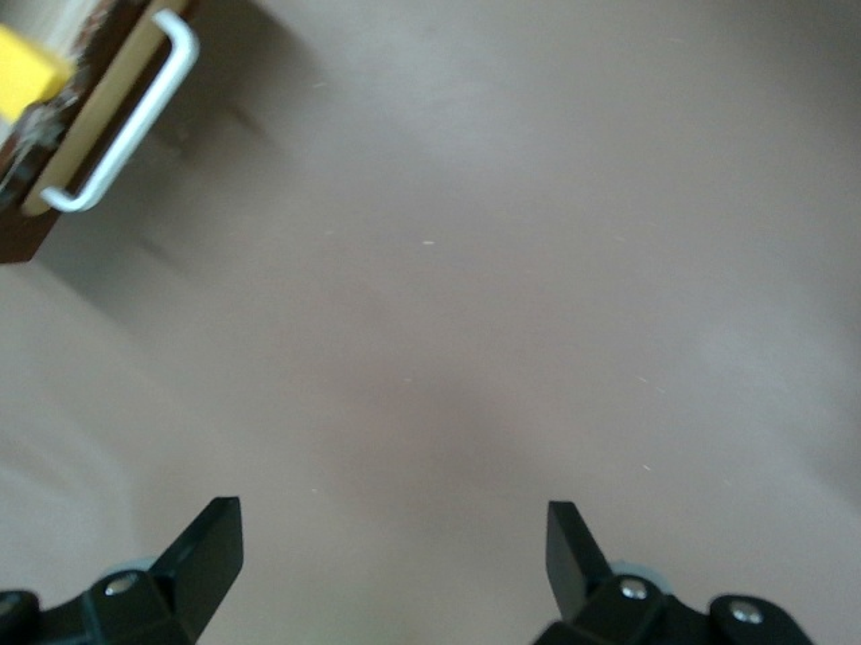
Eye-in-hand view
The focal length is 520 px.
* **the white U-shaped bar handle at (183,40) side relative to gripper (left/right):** Left
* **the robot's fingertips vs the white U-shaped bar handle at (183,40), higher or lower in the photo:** Lower
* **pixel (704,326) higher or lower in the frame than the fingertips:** Higher
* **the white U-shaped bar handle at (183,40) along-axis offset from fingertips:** 0.239 m
